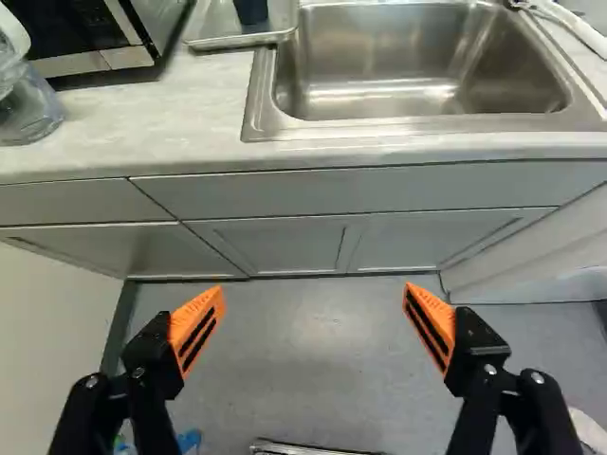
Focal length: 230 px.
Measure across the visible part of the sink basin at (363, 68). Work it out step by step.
Actual span ~ 58.1 cm
Edge pixels: (253, 73), (558, 61)
Apparent span = sqrt((558 - 253)**2 + (73 - 61)**2) = 305 px
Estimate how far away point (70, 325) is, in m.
0.795
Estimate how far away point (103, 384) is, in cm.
10.1
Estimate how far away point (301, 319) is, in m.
1.027
